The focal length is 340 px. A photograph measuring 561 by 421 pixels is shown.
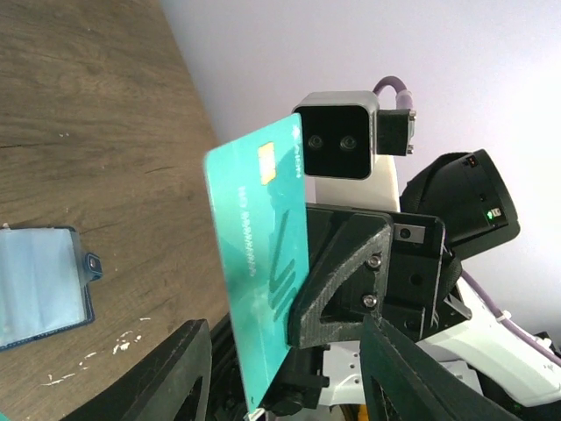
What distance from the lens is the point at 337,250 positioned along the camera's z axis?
15.6 cm

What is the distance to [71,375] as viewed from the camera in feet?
1.049

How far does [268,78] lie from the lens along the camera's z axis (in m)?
0.696

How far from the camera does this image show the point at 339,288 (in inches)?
7.14

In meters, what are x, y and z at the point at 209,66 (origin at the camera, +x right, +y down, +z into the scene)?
(-0.158, -0.314, 0.729)

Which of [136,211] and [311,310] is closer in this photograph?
[311,310]

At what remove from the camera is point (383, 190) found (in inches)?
7.87

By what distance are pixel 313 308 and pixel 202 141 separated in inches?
22.55

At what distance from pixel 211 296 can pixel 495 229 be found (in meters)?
0.415

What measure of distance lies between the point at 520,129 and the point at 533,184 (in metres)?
0.099

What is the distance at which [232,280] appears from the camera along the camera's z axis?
9.1cm

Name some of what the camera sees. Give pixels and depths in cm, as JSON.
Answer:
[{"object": "teal credit card", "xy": [259, 263], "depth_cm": 10.3}]

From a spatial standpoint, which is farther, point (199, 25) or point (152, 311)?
point (199, 25)

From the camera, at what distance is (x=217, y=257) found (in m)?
0.581

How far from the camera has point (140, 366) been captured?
0.066 meters

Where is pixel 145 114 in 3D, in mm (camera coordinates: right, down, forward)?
(-216, -155, 534)

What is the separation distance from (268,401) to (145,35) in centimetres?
61.9

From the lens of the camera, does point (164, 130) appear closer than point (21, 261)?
No
